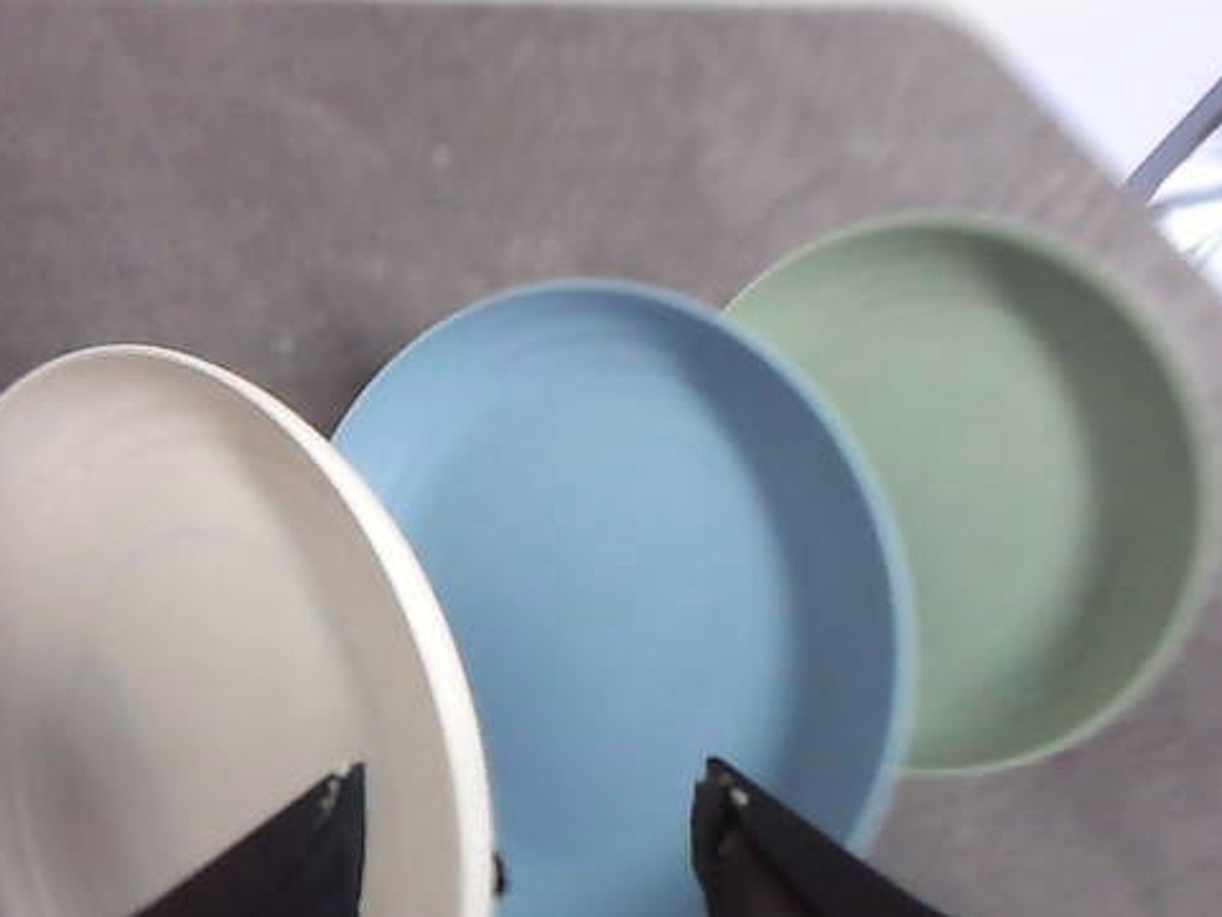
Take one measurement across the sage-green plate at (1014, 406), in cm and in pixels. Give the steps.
Actual size ≈ 18.6 cm
Edges: (905, 218), (1104, 723)
Size in pixels = √((1104 - 905)² + (723 - 218)²) = 543 px
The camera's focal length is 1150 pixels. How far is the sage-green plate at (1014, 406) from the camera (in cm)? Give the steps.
Distance = focal length × actual size / size in pixels = 1150 × 18.6 / 543 = 39.4 cm
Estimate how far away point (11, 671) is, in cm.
31.1
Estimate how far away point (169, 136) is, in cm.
53.9
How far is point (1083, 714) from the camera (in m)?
0.376
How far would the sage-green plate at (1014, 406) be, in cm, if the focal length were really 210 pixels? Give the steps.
Distance = focal length × actual size / size in pixels = 210 × 18.6 / 543 = 7.2 cm
